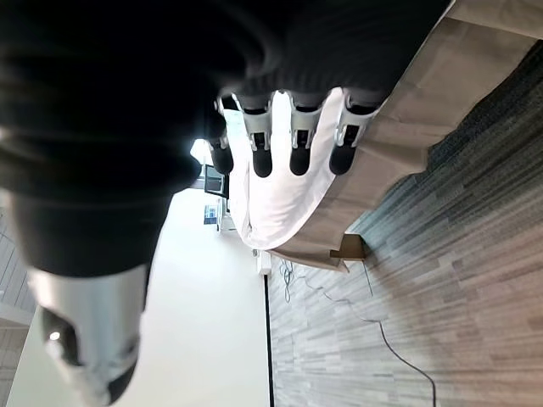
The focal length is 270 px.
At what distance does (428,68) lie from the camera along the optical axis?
1.426 feet

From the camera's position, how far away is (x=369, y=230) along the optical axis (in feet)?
3.915

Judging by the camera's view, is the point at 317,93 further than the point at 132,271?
Yes

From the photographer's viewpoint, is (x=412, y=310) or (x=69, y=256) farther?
(x=412, y=310)

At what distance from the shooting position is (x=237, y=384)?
2534 millimetres

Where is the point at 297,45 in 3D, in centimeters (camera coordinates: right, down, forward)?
(1.0, -4.7, 7.5)

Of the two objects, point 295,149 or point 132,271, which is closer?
point 132,271

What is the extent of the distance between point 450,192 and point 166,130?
38.08 inches

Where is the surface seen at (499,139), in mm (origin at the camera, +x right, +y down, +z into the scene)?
(616, -198, 700)

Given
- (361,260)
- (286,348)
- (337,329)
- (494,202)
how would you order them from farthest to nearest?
(286,348) → (337,329) → (361,260) → (494,202)

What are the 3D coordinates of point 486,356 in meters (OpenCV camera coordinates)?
(0.590, 0.366, 0.706)

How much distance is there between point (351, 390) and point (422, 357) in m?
0.533

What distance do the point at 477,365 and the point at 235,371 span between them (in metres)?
2.275

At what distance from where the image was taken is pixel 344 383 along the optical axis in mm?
1354

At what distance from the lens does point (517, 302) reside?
0.642 m

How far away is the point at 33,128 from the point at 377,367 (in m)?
1.346

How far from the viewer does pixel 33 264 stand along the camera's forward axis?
0.066 meters

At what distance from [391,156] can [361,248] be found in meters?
0.711

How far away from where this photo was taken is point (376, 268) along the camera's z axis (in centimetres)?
113.6

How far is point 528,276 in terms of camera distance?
2.047 ft

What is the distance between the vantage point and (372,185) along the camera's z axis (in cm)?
67.8

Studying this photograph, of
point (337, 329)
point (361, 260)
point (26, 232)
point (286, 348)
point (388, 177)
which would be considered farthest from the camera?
point (286, 348)

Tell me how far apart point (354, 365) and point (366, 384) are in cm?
9.7
